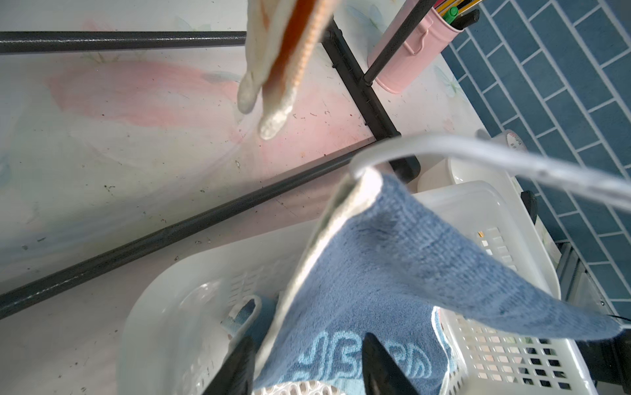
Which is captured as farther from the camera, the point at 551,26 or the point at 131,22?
the point at 551,26

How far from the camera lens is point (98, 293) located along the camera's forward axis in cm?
15.8

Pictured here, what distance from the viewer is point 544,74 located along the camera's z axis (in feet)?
1.577

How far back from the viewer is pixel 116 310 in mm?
160

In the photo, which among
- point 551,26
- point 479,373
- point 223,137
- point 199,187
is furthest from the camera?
point 551,26

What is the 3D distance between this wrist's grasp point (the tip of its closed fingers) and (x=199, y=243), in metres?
0.139

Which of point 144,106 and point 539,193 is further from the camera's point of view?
point 539,193

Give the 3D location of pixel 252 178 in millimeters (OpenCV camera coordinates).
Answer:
(-59, -32, 233)

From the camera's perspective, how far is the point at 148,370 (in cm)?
8.4

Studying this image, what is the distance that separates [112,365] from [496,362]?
0.383m

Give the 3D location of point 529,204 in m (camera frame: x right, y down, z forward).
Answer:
(0.448, -0.014, 0.446)

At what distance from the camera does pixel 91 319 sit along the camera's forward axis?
0.500ft

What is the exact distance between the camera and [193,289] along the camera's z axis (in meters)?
0.100

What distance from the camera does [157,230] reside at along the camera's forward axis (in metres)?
0.184

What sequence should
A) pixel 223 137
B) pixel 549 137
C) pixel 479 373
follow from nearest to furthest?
pixel 223 137
pixel 479 373
pixel 549 137

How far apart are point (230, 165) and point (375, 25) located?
428 mm

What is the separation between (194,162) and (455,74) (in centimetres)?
69.8

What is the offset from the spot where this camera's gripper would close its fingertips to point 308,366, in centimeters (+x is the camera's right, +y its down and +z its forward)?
(0.0, 5.7, 6.9)

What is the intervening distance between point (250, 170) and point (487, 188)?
252mm

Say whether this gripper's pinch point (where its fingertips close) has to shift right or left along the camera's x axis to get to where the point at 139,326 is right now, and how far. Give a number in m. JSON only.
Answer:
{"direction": "left", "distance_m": 0.067}

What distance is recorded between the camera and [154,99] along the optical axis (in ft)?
0.700

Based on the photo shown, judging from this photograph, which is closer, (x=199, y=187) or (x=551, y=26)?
(x=199, y=187)

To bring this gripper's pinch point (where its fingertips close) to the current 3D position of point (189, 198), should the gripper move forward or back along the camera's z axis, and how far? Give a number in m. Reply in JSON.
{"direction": "forward", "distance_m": 0.106}

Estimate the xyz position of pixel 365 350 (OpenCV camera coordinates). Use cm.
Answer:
(2.1, 4.7, 8.1)

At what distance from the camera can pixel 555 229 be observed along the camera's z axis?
547mm

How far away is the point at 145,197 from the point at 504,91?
750mm

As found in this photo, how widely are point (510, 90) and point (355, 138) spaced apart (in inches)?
19.45
